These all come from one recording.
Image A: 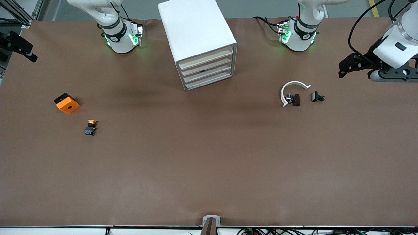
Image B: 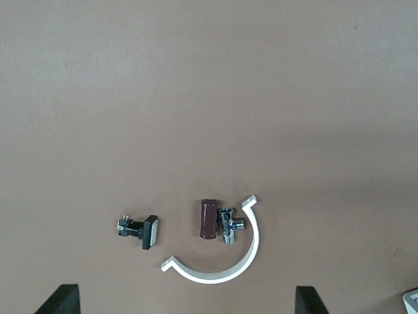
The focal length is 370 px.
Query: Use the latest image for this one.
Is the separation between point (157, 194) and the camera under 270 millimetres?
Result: no
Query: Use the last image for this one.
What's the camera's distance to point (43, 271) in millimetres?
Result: The camera is 636 millimetres from point (43, 271).
